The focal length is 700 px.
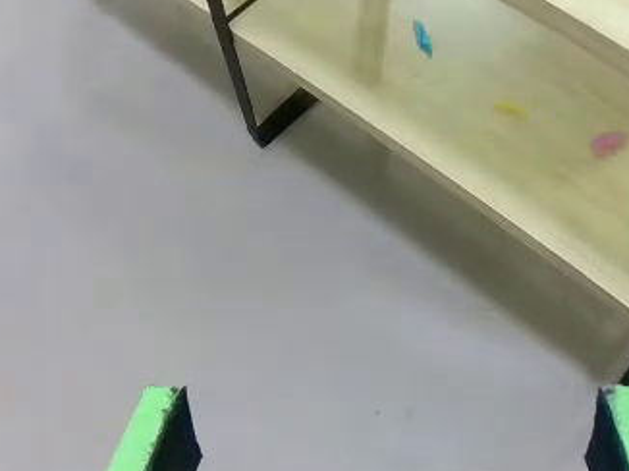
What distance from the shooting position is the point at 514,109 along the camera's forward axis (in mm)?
457

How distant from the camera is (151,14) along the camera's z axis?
0.760 metres

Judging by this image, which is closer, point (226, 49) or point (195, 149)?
point (226, 49)

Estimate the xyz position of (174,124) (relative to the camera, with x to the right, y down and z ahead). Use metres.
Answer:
(-0.141, -0.110, 0.684)

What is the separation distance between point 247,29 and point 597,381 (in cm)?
39.2

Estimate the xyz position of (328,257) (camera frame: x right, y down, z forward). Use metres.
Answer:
(0.012, 0.019, 0.600)

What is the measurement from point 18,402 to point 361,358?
0.306 meters

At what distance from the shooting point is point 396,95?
0.473 metres

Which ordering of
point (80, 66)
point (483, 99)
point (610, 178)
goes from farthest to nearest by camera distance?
point (80, 66)
point (483, 99)
point (610, 178)

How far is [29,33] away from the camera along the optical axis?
773mm

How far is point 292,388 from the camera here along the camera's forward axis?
1.814 feet

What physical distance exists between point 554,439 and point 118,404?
0.357 m

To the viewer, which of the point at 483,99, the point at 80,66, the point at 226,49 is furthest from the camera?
the point at 80,66

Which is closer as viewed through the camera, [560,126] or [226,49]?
[560,126]

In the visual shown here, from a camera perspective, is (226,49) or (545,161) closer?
(545,161)

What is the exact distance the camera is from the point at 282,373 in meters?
0.559

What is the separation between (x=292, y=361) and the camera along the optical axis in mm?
563

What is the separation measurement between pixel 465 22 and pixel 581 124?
120 mm

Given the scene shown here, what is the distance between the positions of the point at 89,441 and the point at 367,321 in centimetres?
25.6

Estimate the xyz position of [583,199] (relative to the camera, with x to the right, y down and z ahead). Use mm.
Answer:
(171, -23, 421)

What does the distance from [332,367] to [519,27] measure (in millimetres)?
303

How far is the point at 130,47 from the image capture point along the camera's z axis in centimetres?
74.0

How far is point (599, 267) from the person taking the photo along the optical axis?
0.400 m
